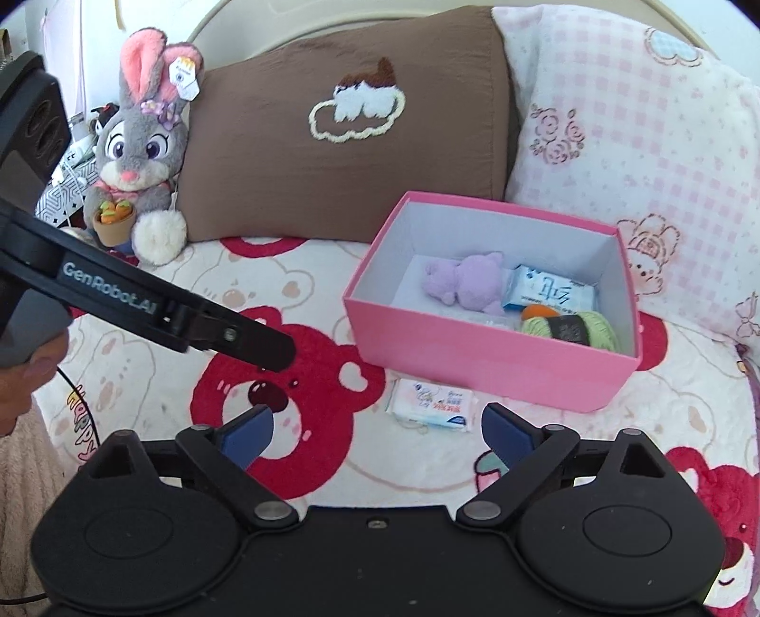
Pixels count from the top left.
Q1. Which way should a wrist camera swing, left or right, to re-center its view from the blue tissue pack @ [549, 292] to the grey rabbit plush @ [138, 157]?
A1. left

Q2. Suppose the grey rabbit plush @ [138, 157] and a cup placed at the exact middle of the image trade positions. Which way does the grey rabbit plush @ [138, 157] travel, right or left?
A2. right

Q3. Want the pink checked pillow @ [632, 143] farther from the image centre? Push it from which side, left or right?
A3. left

